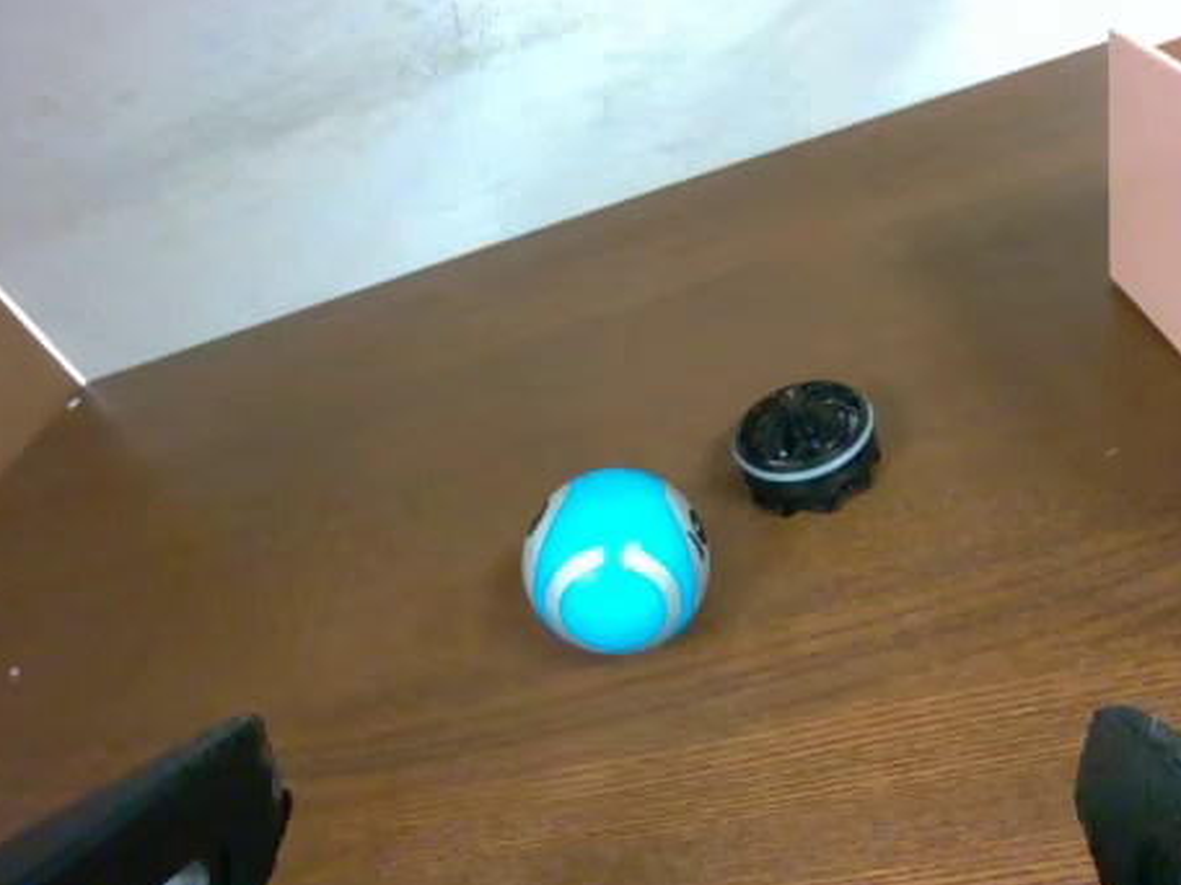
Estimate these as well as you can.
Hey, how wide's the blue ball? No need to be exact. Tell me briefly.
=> The real-world width of the blue ball is close to 57 mm.
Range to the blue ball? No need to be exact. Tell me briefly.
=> The range from the camera to the blue ball is 250 mm.
